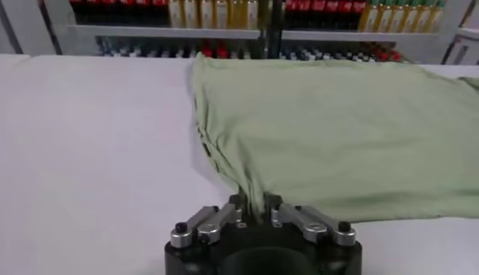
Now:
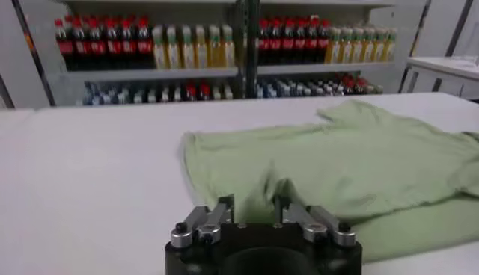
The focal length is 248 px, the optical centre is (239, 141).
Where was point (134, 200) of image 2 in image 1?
[132, 165]
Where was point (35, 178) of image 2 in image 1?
[18, 130]
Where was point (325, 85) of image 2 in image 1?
[355, 57]
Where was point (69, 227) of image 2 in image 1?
[48, 192]
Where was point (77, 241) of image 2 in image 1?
[55, 211]
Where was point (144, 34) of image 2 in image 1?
out of view
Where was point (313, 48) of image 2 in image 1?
[347, 11]
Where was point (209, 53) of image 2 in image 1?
[229, 11]
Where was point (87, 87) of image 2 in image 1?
[99, 43]
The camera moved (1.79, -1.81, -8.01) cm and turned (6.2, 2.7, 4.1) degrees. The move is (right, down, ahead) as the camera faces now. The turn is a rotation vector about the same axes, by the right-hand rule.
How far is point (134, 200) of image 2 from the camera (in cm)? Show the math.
Match in image 1: (132, 165)
Lens distortion: small
Corrected for the turn = (132, 165) rotated by (-6.2, -2.7, -4.1) degrees = (119, 202)
Shift in x = 119 - 134 = -15 px
Pixels from centre = 119 - 239 = -120 px
Depth = (focal length · move right - pixels from centre · move ahead) / shift = (248 · 1.79 - (-120) · (-8.01)) / (-15) = (443.92 - 961.2) / (-15) = -517.28 / (-15) = 34.5 cm
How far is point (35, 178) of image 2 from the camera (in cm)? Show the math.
Match in image 1: (18, 130)
Lens distortion: small
Corrected for the turn = (18, 130) rotated by (-6.2, -2.7, -4.1) degrees = (-4, 174)
Shift in x = -4 - 35 = -39 px
Pixels from centre = -4 - 239 = -243 px
Depth = (focal length · move right - pixels from centre · move ahead) / shift = (248 · 1.79 - (-243) · (-8.01)) / (-39) = (443.92 - 1946.43) / (-39) = -1502.51 / (-39) = 38.5 cm
